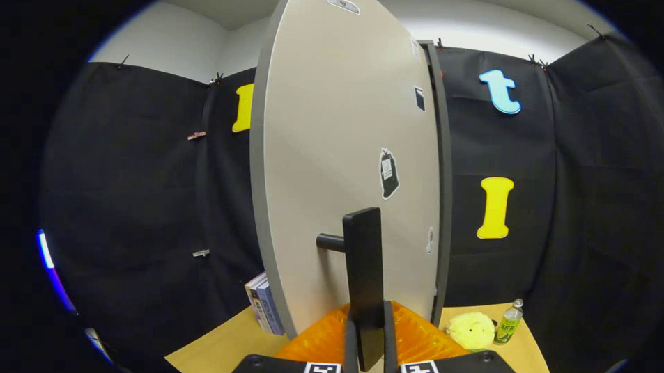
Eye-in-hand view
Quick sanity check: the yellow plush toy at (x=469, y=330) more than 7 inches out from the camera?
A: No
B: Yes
B: Yes

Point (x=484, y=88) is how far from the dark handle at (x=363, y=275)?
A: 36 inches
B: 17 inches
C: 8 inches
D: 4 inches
A: 36 inches

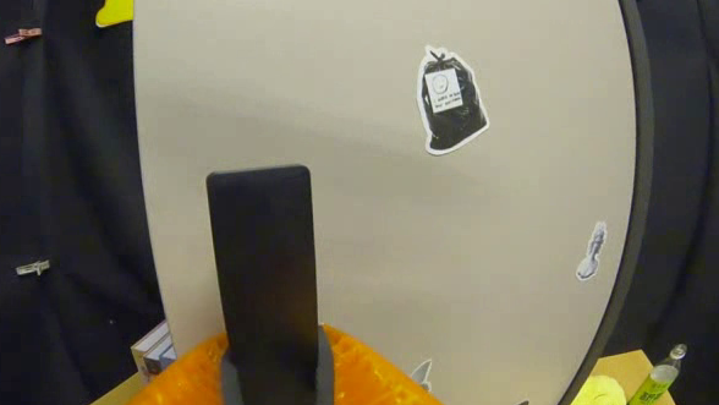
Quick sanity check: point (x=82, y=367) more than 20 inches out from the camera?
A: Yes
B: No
A: Yes

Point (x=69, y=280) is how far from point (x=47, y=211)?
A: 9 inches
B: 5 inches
A: 9 inches

